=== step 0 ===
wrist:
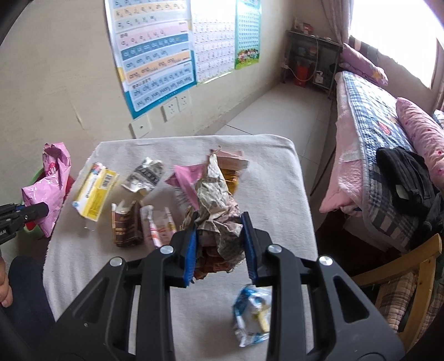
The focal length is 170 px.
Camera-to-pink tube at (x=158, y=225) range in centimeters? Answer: I'd estimate 23.5 cm.
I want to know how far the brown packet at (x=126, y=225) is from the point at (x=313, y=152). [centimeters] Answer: Estimated: 113.8 cm.
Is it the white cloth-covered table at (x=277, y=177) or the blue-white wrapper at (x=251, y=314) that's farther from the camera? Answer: Probably the white cloth-covered table.
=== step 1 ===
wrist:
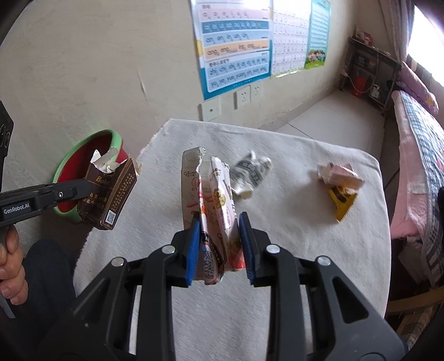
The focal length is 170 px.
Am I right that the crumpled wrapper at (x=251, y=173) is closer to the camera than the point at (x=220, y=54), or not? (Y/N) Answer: Y.
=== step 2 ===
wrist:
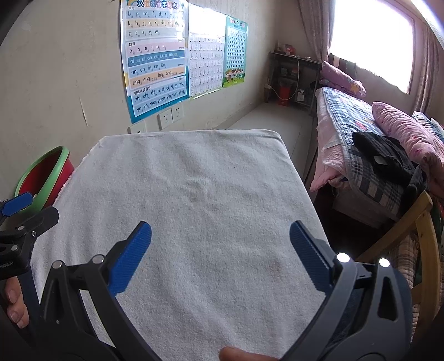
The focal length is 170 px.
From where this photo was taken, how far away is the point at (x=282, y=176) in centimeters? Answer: The point at (x=282, y=176) sits about 33.8 cm away.
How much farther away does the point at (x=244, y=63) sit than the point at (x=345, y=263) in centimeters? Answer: Close to 122.7 cm.
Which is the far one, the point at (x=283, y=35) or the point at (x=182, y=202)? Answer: The point at (x=283, y=35), it's more distant.
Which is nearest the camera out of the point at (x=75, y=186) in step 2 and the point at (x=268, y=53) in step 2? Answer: The point at (x=75, y=186) in step 2 is nearer.
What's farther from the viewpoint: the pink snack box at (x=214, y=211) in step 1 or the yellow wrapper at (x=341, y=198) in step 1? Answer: The yellow wrapper.
